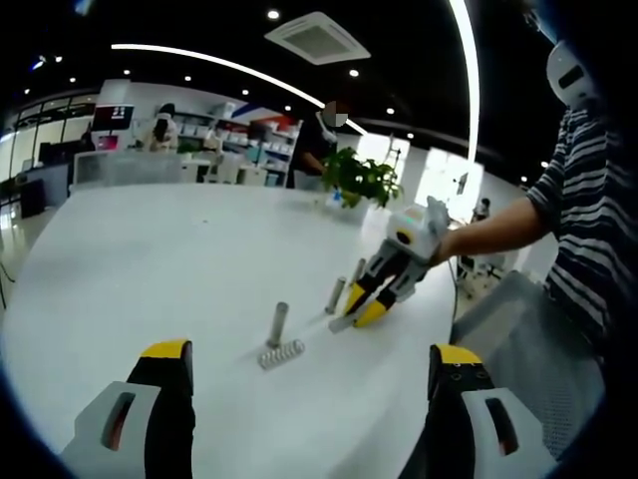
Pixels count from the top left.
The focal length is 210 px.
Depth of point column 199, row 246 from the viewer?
372 mm
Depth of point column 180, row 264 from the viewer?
299 mm
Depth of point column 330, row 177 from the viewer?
927 mm
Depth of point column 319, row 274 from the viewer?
399 mm
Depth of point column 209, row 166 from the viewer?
2404 mm
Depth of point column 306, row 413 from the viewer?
145 mm
